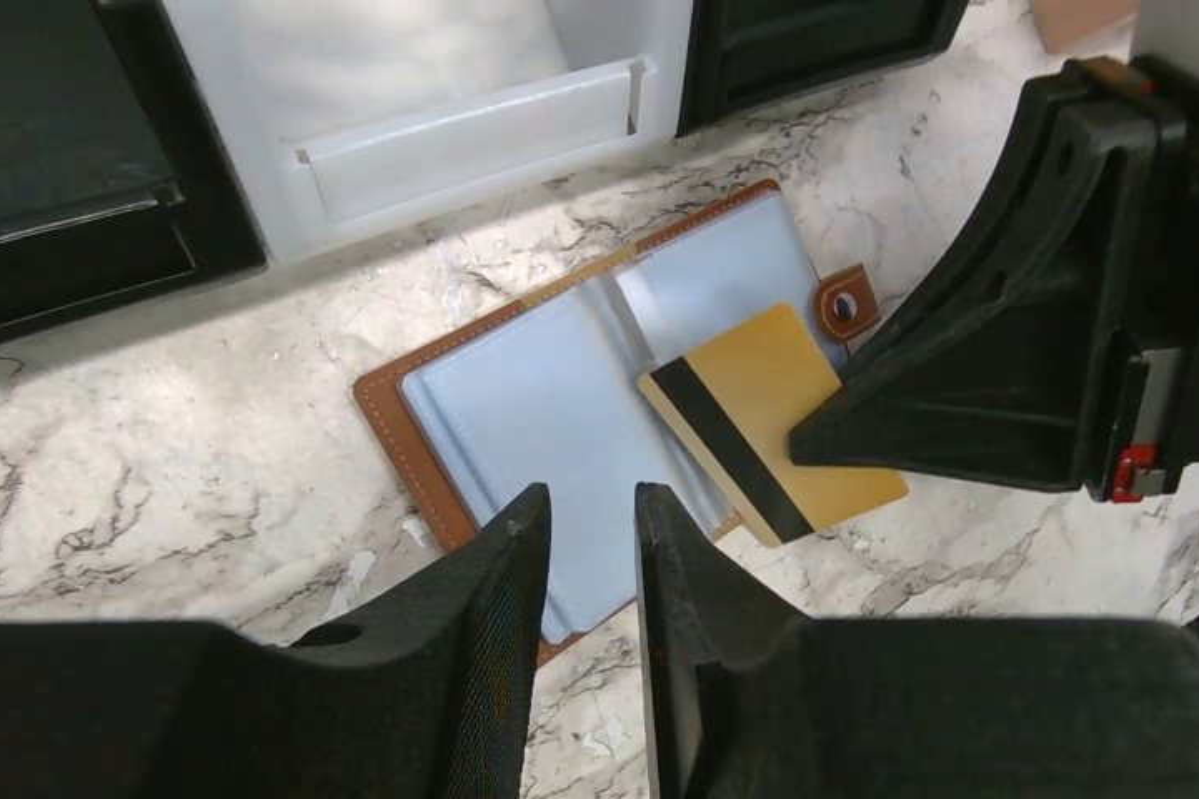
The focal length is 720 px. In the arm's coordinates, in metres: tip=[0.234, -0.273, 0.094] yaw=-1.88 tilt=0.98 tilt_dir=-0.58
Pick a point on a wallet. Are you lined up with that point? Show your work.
Wallet: at (510, 408)
Spot straight below the gripper: (500, 481)
Offset right in the image ~ 0.000 m
Offset up in the image ~ 0.022 m
Image right, in the arm's axes = (cos(yaw), sin(yaw)) = (cos(-1.88), sin(-1.88)) = (-0.304, -0.953)
Image up, in the arm's axes = (-sin(yaw), cos(yaw)) = (0.953, -0.304)
Move = offset right * image right + offset up * image up = 0.000 * (-0.304, -0.953) + 0.022 * (0.953, -0.304) = (0.021, -0.007) m
Target = tip + move = (0.234, -0.273) + (0.021, -0.007) = (0.255, -0.280) m
Distance to move = sqrt(0.021**2 + (-0.007)**2) = 0.022 m
Lined up (within 0.02 m)? 0.022 >= 0.02, so no
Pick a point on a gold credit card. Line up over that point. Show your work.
Gold credit card: at (731, 395)
Spot straight below the gripper: (500, 481)
Offset right in the image ~ 0.066 m
Offset up in the image ~ 0.026 m
Image right, in the arm's axes = (cos(yaw), sin(yaw)) = (cos(-1.88), sin(-1.88)) = (-0.304, -0.953)
Image up, in the arm's axes = (-sin(yaw), cos(yaw)) = (0.953, -0.304)
Move = offset right * image right + offset up * image up = 0.066 * (-0.304, -0.953) + 0.026 * (0.953, -0.304) = (0.005, -0.071) m
Target = tip + move = (0.234, -0.273) + (0.005, -0.071) = (0.239, -0.344) m
Distance to move = sqrt(0.005**2 + (-0.071)**2) = 0.071 m
Lined up already (within 0.02 m)? 0.071 >= 0.02, so no
